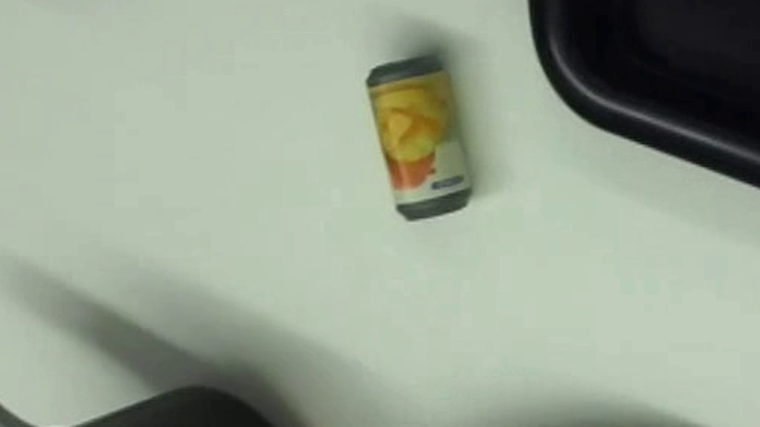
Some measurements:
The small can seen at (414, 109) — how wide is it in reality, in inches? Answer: Somewhere near 1.0 in.
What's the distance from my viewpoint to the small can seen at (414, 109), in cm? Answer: Maybe 37.2 cm.
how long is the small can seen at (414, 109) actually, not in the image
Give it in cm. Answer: Maybe 5.3 cm.
